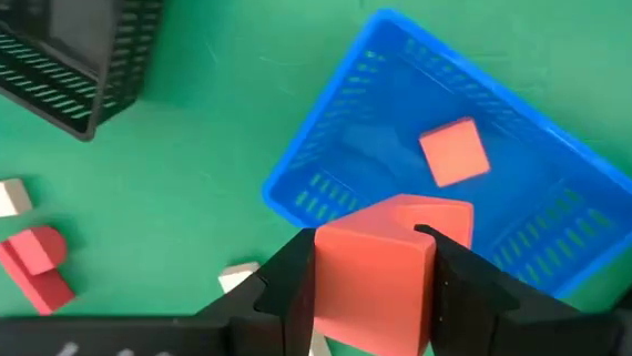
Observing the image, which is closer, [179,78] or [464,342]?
[464,342]

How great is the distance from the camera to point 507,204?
0.721 feet

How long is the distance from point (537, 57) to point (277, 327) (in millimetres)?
205

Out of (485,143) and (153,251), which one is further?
(153,251)

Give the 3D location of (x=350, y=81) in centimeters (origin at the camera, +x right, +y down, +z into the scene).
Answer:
(1.8, -4.9, 18.1)

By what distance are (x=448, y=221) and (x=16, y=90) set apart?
259 millimetres

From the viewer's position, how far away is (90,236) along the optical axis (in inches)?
12.46

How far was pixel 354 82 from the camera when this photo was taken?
0.186m

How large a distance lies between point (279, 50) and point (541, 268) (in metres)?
0.199

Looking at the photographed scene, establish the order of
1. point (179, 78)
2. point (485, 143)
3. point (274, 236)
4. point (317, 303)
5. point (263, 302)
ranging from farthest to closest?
point (274, 236)
point (179, 78)
point (485, 143)
point (317, 303)
point (263, 302)

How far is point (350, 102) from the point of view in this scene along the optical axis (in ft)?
0.685

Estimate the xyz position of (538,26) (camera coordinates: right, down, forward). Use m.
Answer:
(0.118, -0.081, 0.187)

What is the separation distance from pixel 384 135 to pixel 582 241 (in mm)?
121

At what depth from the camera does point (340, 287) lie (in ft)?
0.313

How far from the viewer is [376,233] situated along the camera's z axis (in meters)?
0.095

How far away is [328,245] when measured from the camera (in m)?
0.098

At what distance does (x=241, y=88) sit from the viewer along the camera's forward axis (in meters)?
0.241
